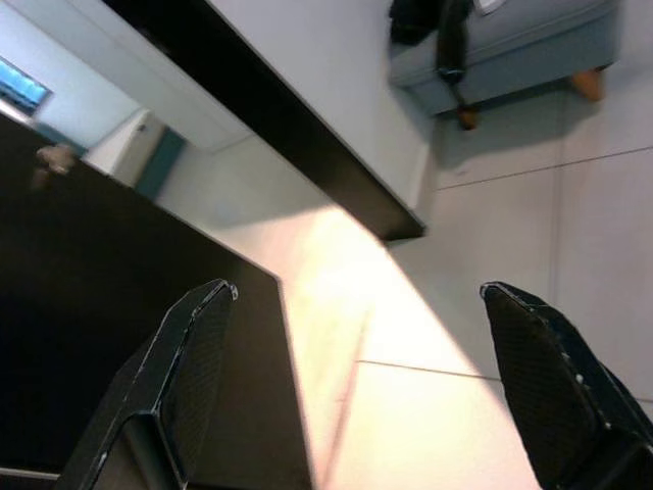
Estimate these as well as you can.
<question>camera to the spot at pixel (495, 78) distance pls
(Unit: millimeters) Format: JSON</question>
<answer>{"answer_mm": 927}</answer>
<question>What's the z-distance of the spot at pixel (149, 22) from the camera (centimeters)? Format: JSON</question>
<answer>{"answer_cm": 72.9}</answer>
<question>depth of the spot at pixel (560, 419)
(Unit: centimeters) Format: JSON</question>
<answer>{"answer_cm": 7.6}</answer>
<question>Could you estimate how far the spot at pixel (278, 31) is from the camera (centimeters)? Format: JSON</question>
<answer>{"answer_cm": 79.9}</answer>
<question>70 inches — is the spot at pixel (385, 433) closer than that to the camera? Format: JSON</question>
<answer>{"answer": true}</answer>
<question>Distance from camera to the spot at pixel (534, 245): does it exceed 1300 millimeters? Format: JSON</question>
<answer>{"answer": false}</answer>
